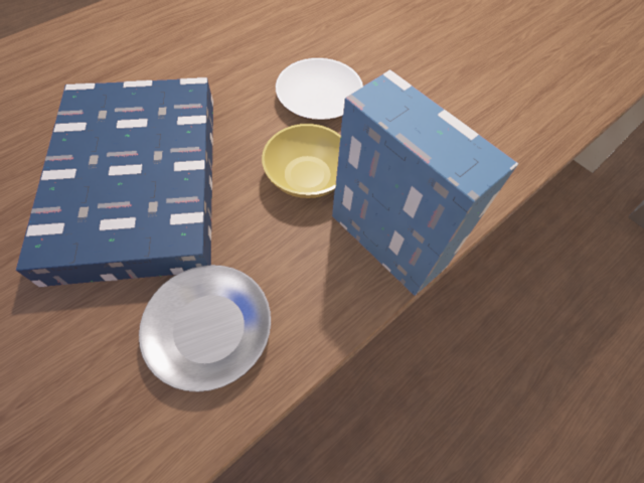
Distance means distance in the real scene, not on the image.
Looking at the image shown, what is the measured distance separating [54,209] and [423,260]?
44.5cm

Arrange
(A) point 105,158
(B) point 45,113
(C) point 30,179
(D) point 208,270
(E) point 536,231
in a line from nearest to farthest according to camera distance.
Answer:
(D) point 208,270 → (A) point 105,158 → (C) point 30,179 → (B) point 45,113 → (E) point 536,231

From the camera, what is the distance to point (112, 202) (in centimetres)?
51.1

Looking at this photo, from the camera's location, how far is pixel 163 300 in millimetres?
486

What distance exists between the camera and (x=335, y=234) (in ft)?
1.824

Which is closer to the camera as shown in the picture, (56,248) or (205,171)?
(56,248)

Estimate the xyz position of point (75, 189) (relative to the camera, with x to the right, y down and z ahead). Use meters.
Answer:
(-0.311, -0.065, 0.518)

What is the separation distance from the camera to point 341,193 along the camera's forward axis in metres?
0.508

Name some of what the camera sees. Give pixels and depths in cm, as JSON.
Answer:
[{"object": "bowl", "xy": [303, 160], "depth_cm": 61.2}, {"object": "box", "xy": [412, 179], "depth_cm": 38.1}, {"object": "plate", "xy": [204, 328], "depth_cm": 48.3}]

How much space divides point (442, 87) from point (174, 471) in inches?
26.70

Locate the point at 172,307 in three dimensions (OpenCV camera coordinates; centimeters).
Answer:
(-17.8, 7.9, 48.9)

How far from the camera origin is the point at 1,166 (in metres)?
0.592

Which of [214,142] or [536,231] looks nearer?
[214,142]

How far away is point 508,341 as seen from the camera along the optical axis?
1.160 meters

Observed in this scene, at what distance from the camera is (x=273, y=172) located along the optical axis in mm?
581

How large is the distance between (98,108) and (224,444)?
1.591ft

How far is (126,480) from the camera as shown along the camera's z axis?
1.345 feet

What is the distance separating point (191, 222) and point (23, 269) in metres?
0.190
